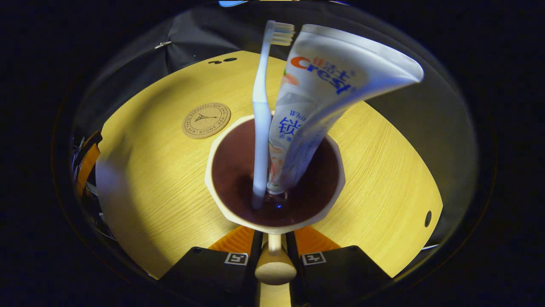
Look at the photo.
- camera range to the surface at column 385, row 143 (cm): 21.2
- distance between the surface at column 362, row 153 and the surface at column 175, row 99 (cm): 44.4
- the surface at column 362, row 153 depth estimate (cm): 19.8
